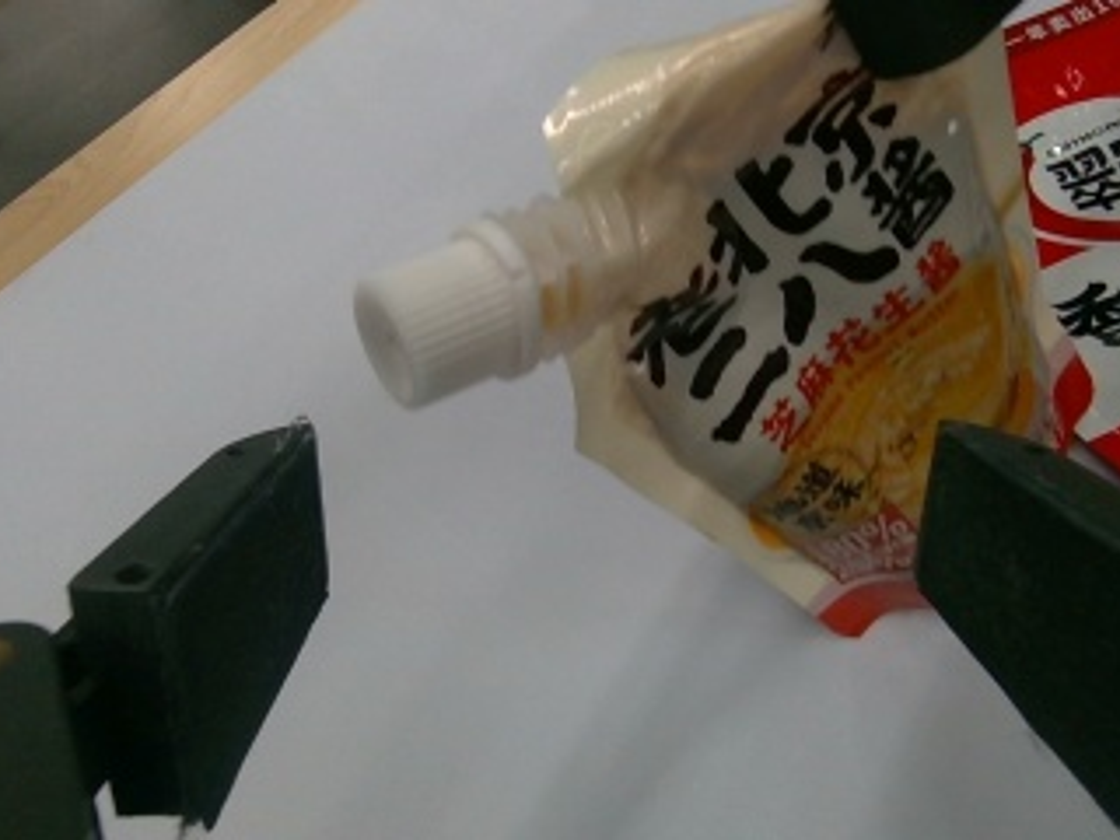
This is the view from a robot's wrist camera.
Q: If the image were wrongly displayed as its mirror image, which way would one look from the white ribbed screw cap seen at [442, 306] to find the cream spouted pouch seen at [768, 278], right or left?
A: left
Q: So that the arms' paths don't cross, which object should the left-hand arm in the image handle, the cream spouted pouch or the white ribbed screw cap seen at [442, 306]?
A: the white ribbed screw cap
